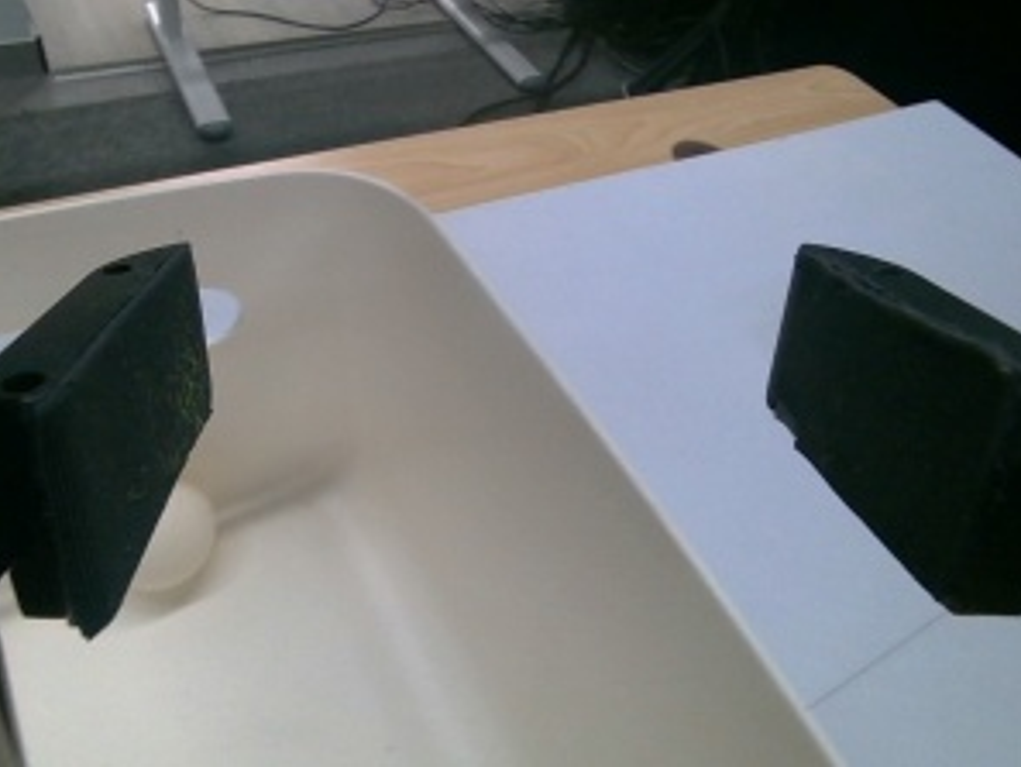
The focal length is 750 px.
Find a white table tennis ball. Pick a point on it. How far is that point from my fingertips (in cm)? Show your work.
Where the fingertips would meet: pixel (475, 321), depth ≈ 10.8 cm
White table tennis ball: pixel (183, 538), depth ≈ 27.0 cm
Forward = object depth − fingertip depth = 27.0 − 10.8 = 16.2 cm
Right of the fingertips ≈ -9.9 cm
Down from the fingertips ≈ 7.2 cm
Distance = √(forward² + right² + down²) = √(16.2² + (-9.9)² + 7.2²) = 20.3 cm
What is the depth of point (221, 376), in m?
0.248
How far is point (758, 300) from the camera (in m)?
0.431
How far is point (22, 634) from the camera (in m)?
0.251
